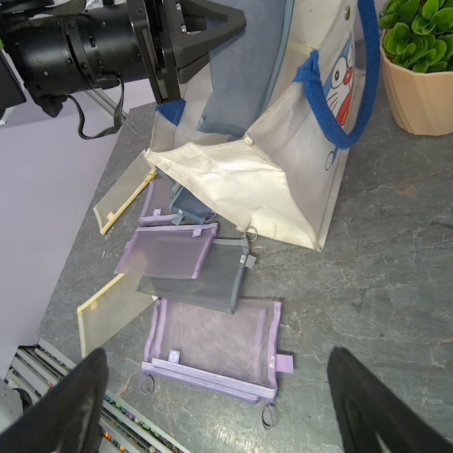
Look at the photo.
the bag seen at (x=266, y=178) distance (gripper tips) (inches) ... 8
